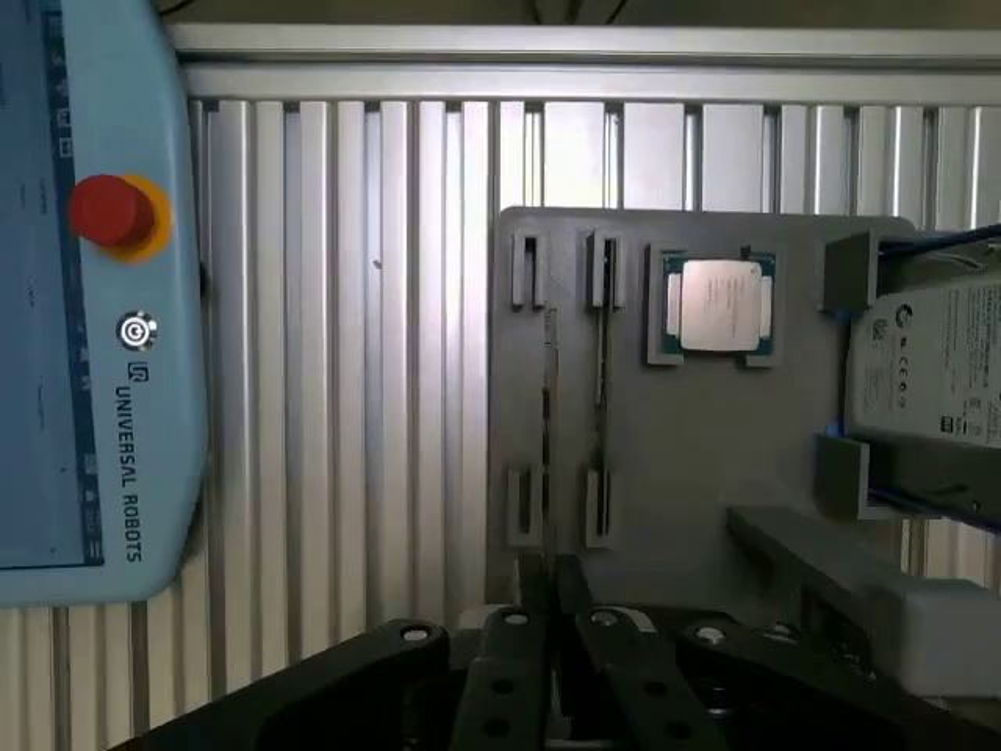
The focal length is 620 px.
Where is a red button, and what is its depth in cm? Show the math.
Position in the image: (110, 210)
Edge pixels: (111, 176), (111, 246)
Span in the image = 246 - 176 = 70 px
Real span: about 2.9 cm
Depth = focal length * real span / span in the image = 620 * 2.9 / 70 = 25.7 cm
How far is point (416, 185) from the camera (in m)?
0.307
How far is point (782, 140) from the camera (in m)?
0.306
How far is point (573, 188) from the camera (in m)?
0.305
